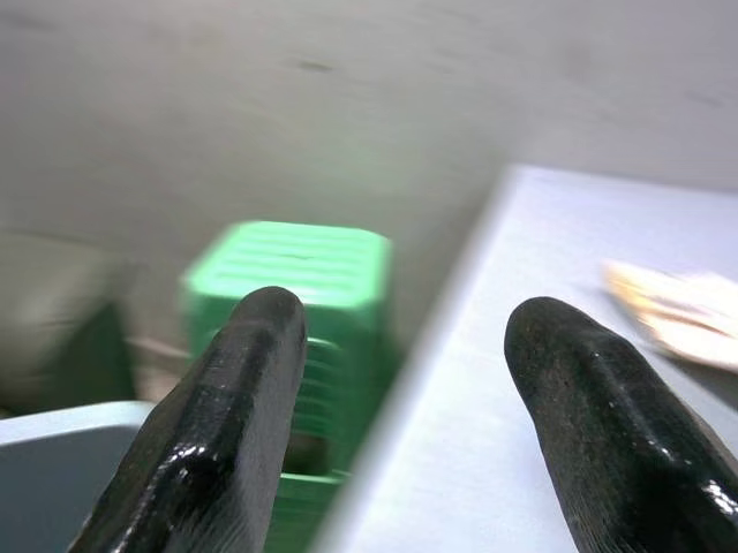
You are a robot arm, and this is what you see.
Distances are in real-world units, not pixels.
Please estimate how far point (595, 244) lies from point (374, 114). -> Approximately 50.3cm
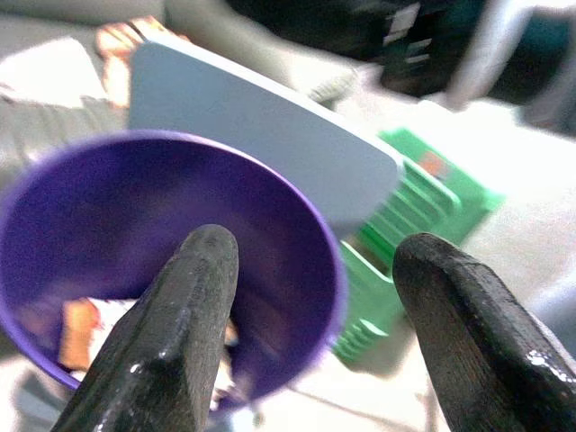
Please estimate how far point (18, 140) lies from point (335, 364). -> Approximately 84.1cm
